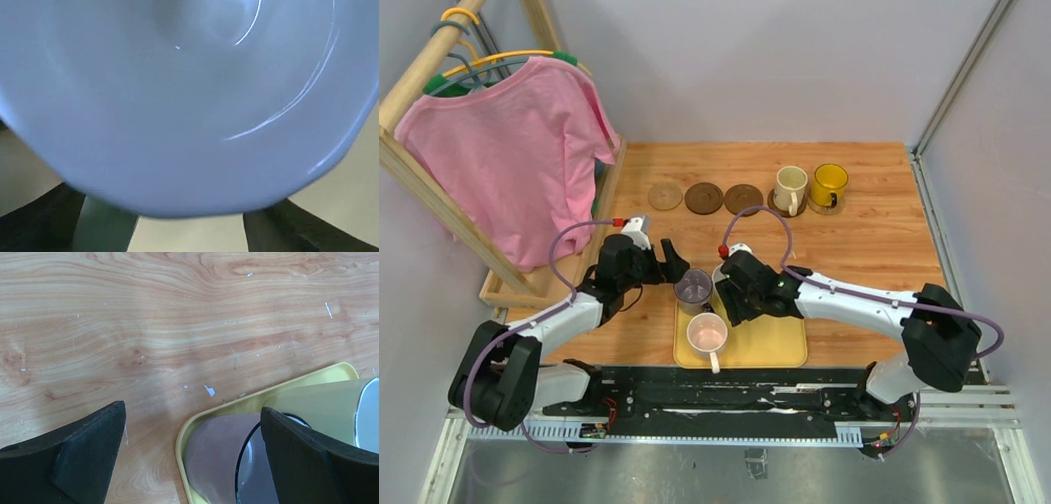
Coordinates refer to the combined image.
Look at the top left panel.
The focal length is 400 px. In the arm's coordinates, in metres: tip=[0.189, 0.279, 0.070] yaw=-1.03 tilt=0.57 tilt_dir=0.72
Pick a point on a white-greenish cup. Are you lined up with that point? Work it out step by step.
White-greenish cup: at (178, 43)
Going straight down, the gripper lands at: (167, 183)
Offset right in the image ≈ 0.000 m
Offset up in the image ≈ 0.048 m
Image right, in the arm's axes = (cos(yaw), sin(yaw)) = (cos(-1.03), sin(-1.03)) = (0.515, -0.857)
Image up, in the arm's axes = (-sin(yaw), cos(yaw)) = (0.857, 0.515)
Move = offset right * image right + offset up * image up = 0.000 * (0.515, -0.857) + 0.048 * (0.857, 0.515) = (0.041, 0.025) m
Goal = tip + move = (0.189, 0.279) + (0.041, 0.025) = (0.230, 0.304) m
Distance to move = sqrt(0.041^2 + 0.025^2) = 0.048 m
Lined up (within 0.02 m)? 0.048 >= 0.02, so no
